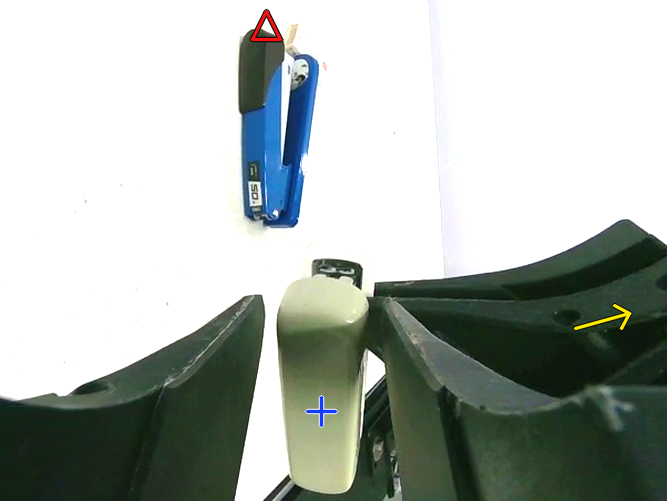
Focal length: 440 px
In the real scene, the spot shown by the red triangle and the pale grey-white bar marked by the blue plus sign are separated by 33 centimeters, point to point.
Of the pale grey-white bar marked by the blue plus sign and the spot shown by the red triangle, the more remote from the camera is the spot shown by the red triangle.
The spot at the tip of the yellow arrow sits 14 centimeters from the camera.
